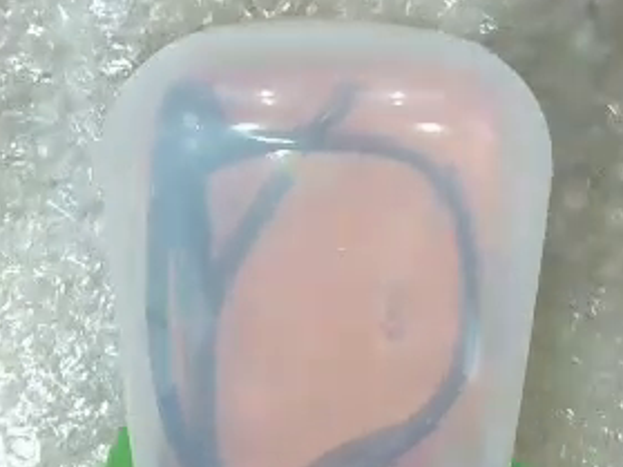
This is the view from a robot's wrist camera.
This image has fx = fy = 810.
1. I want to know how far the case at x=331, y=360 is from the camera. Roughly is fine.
About 4in from the camera.
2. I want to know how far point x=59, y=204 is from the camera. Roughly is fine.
About 6in from the camera.
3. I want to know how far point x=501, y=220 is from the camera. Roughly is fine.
About 4in from the camera.
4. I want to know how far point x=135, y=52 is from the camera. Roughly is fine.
About 6in from the camera.
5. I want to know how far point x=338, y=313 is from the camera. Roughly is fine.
About 4in from the camera.
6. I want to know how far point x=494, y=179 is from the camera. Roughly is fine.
About 4in from the camera.
